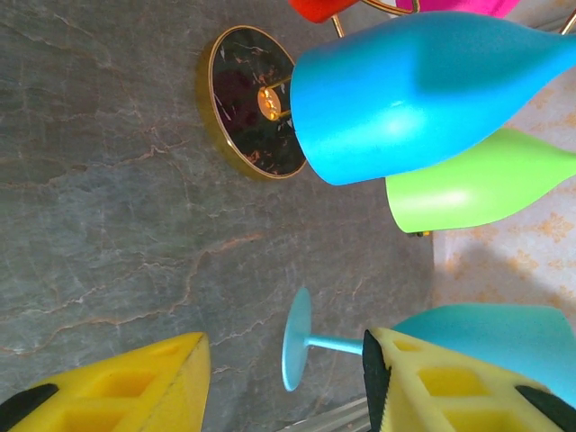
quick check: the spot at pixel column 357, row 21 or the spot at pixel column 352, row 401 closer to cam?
the spot at pixel column 352, row 401
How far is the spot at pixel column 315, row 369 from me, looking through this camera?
16.2 inches
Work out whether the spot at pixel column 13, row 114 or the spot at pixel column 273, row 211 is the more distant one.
the spot at pixel column 273, row 211
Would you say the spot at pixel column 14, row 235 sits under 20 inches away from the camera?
yes
